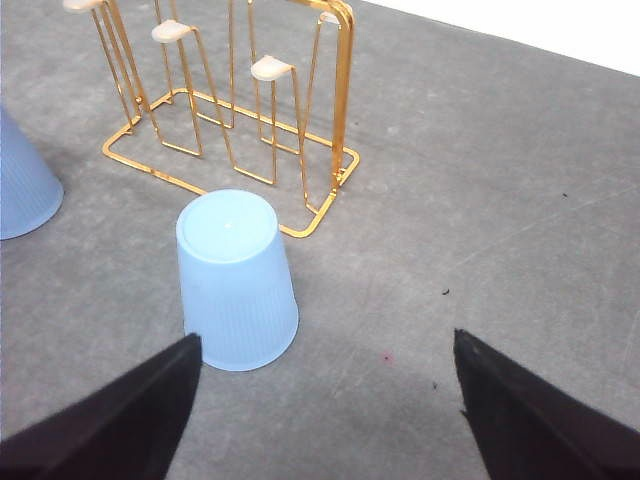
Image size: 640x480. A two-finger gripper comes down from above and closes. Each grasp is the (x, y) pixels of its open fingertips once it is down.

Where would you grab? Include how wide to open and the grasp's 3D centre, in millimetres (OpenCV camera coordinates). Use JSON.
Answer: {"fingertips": [[163, 279], [300, 255]], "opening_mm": 82, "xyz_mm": [-57, 17, 275]}

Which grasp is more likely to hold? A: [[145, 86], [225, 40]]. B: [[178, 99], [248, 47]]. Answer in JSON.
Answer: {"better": "A", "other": "slips"}

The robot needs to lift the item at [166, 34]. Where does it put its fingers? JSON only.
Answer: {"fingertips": [[153, 88], [221, 39]]}

